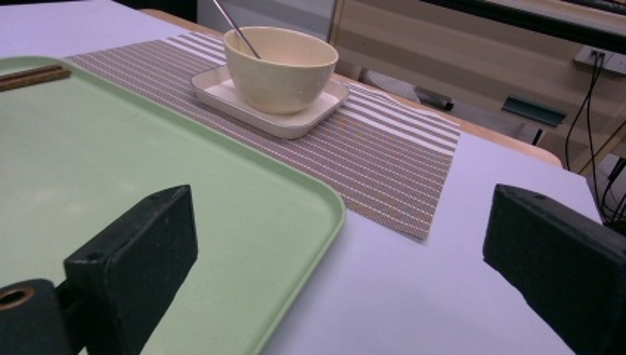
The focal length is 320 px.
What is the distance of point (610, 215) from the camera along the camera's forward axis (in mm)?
1318

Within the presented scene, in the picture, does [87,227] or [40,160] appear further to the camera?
[40,160]

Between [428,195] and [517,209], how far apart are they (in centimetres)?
21.3

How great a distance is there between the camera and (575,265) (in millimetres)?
70

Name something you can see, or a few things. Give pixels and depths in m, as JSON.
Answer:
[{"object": "tray", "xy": [148, 148], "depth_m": 0.267}]

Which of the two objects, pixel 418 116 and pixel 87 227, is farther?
pixel 418 116

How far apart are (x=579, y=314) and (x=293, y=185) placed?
20.8 centimetres

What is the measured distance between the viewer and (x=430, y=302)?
0.202 meters

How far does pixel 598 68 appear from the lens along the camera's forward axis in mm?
1049

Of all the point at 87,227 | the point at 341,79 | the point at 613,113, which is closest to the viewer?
the point at 87,227

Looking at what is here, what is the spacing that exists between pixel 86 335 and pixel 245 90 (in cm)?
29.6

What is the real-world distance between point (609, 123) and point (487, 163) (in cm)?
117.5

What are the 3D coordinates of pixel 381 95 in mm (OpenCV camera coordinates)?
(104, -123, 476)

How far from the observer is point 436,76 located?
1.343m

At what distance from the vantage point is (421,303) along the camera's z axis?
200 millimetres

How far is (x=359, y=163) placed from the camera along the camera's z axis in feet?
1.023

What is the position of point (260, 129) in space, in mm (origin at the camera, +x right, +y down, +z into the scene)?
(-51, -49, 322)

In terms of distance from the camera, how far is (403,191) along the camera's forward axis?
0.289 m
